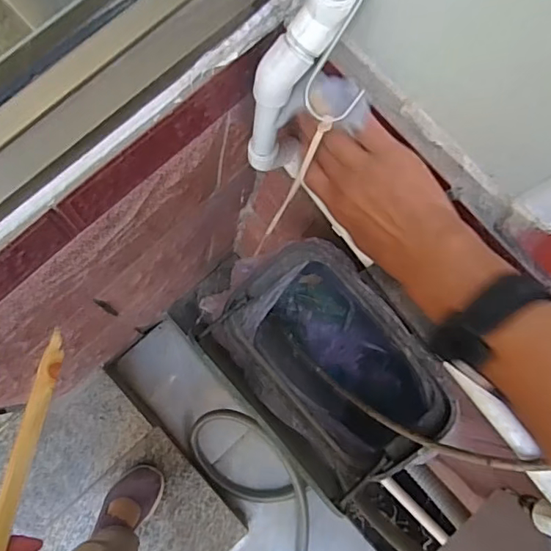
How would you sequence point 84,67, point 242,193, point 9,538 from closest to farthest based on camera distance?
point 84,67 < point 9,538 < point 242,193

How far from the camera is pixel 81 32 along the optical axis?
0.30 metres

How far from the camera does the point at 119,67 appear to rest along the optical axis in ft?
1.05

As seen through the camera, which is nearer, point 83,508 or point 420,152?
point 420,152

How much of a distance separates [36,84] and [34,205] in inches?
2.95

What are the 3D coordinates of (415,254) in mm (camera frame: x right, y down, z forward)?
(91, -13, 351)

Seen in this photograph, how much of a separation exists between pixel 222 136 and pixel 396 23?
0.614 feet

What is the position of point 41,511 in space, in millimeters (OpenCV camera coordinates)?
(-462, 465, 930)

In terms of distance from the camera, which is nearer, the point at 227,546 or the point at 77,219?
the point at 77,219

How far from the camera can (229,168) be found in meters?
0.59

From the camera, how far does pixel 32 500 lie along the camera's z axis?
0.93 m

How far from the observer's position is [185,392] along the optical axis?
1132 mm

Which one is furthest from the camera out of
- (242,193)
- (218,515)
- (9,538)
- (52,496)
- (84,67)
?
(218,515)

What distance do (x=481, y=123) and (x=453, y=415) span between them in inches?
12.92

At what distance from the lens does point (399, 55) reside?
1.151 feet

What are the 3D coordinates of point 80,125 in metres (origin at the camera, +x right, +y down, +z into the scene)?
(-0.126, -0.096, 0.316)

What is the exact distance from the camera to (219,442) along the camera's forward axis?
112.6 cm

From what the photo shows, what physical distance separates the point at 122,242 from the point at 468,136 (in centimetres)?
29.9

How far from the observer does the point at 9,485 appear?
1.175ft

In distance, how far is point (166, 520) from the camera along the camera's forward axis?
1036 mm

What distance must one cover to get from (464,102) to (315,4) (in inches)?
4.35

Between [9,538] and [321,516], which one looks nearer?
[9,538]

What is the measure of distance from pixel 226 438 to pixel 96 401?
31.4cm
